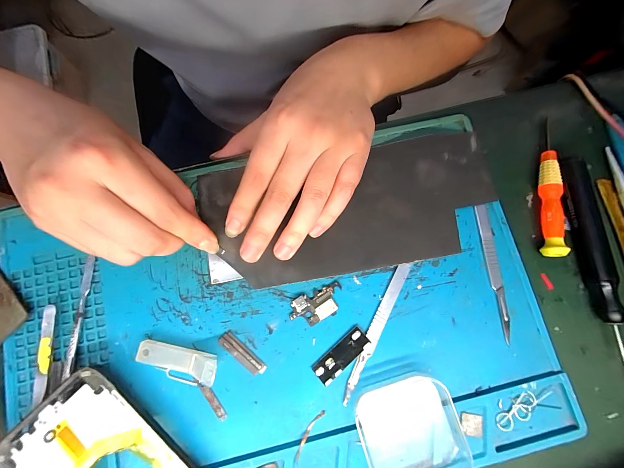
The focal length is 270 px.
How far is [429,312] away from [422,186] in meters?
0.095

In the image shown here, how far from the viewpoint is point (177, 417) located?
0.184 m

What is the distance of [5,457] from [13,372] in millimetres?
52

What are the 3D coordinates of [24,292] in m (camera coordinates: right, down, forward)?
(-0.209, 0.042, 0.197)

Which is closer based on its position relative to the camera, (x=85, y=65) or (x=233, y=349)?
(x=233, y=349)

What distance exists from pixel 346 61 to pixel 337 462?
28.2cm

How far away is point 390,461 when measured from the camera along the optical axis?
0.579 ft

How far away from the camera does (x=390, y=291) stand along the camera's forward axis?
0.659 ft

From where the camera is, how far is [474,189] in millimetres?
214

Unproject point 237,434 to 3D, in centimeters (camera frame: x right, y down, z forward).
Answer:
(-5.0, 13.4, 18.2)

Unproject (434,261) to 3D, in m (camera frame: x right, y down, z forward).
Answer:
(0.093, 0.021, 0.206)

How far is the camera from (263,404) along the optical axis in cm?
18.6

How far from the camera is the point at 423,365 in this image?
0.625ft

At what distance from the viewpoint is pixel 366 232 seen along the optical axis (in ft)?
0.685

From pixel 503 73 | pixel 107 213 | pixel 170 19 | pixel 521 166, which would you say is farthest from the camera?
pixel 503 73

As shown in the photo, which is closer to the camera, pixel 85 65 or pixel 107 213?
pixel 107 213

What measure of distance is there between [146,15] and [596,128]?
40.5 cm

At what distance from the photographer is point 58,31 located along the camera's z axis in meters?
1.062

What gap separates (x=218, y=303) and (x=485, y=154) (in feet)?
0.796

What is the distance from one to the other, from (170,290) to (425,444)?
0.204 metres

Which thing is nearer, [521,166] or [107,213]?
[107,213]

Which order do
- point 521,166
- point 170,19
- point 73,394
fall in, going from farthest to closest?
point 170,19 → point 521,166 → point 73,394

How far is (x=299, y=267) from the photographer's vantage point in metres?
0.202
